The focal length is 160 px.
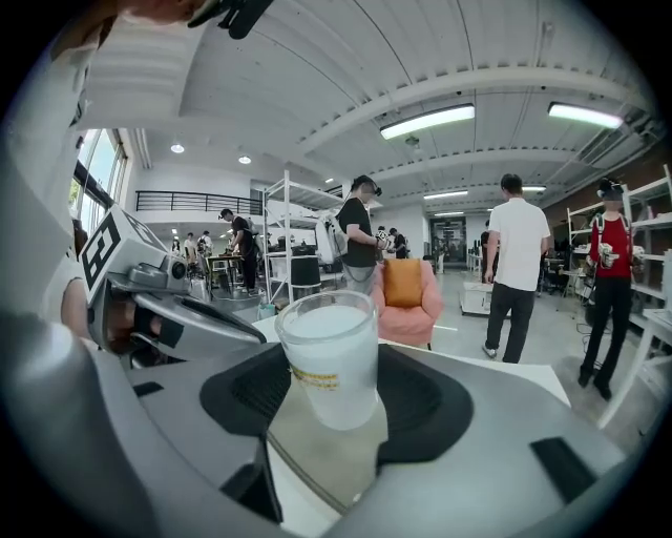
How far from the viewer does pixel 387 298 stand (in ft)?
5.03

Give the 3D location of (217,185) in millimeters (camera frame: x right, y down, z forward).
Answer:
(-5423, -3776, 5880)

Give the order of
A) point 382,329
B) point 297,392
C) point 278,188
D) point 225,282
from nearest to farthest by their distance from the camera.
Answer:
point 297,392 → point 382,329 → point 278,188 → point 225,282

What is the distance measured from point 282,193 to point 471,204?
637.9 cm

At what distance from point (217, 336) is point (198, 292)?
4326mm

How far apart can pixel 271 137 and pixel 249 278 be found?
2.63m

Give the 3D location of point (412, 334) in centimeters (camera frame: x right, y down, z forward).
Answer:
(62.4, 54.9, 115.1)

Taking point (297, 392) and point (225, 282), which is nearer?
point (297, 392)

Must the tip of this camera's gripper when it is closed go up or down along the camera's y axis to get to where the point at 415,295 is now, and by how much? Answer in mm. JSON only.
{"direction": "down", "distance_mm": 227}

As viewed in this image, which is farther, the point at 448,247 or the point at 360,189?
the point at 448,247

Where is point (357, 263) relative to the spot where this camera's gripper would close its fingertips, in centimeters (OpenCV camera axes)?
(20.8, -8.6, 129.6)

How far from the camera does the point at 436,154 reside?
8.308ft

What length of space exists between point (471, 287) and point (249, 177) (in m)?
9.65

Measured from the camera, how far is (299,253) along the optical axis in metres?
0.45

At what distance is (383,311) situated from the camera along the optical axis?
4.233ft

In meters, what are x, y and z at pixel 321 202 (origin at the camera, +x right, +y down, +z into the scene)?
(-0.223, -1.099, 2.575)

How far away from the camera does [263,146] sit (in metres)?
2.07

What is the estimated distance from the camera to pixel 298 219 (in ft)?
6.30

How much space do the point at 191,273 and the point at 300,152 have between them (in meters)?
3.92

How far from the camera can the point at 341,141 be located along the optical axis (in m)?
2.40

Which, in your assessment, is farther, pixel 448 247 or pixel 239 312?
pixel 448 247

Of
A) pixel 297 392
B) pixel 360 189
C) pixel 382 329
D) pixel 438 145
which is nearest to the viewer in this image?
pixel 297 392

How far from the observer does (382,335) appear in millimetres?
1231

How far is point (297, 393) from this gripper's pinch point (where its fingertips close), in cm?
20.9

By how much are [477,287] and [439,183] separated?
3.51 m

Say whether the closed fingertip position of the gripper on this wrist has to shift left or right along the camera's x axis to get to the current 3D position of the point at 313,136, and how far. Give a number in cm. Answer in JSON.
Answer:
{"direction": "left", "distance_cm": 34.1}

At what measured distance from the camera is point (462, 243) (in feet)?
16.26
